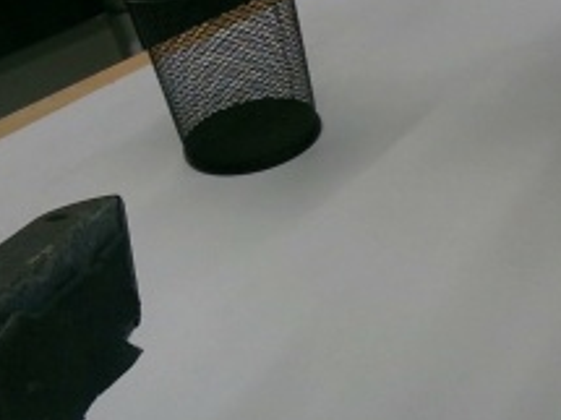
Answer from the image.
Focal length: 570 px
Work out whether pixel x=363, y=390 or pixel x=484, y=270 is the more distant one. Pixel x=484, y=270, I'd say.
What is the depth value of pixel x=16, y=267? That's 8 centimetres.
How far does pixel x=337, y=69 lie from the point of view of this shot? Roughly 42 centimetres from the viewpoint.
